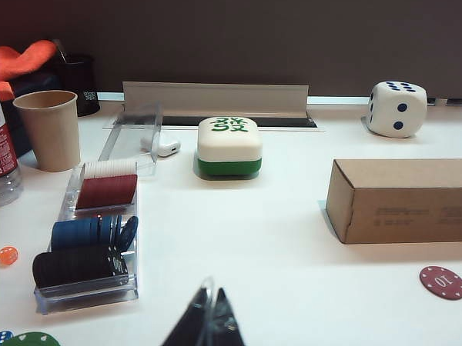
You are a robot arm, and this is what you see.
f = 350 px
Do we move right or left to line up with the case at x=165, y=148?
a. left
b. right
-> a. left
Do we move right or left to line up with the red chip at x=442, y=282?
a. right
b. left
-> a. right
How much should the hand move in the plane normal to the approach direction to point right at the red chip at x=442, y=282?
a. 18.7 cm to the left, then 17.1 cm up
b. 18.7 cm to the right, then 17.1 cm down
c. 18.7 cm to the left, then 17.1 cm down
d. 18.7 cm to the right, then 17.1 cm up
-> b. 18.7 cm to the right, then 17.1 cm down
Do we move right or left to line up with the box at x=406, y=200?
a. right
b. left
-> a. right
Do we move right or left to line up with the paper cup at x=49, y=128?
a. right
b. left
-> b. left
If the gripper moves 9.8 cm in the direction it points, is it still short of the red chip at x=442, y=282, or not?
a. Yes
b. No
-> a. Yes
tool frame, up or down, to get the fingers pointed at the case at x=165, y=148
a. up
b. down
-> b. down
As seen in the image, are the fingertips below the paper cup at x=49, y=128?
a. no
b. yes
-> b. yes
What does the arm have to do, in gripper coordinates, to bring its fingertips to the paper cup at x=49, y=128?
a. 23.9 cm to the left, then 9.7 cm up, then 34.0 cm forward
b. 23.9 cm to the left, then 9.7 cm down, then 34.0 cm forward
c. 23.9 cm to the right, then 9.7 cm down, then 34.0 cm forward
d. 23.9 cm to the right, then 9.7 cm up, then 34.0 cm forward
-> b. 23.9 cm to the left, then 9.7 cm down, then 34.0 cm forward
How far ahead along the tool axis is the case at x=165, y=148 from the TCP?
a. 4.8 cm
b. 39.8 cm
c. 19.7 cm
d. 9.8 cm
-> b. 39.8 cm
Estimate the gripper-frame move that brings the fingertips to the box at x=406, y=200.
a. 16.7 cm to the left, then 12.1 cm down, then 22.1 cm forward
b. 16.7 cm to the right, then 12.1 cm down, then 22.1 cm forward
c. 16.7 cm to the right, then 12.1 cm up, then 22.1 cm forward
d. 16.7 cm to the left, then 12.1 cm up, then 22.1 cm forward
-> b. 16.7 cm to the right, then 12.1 cm down, then 22.1 cm forward
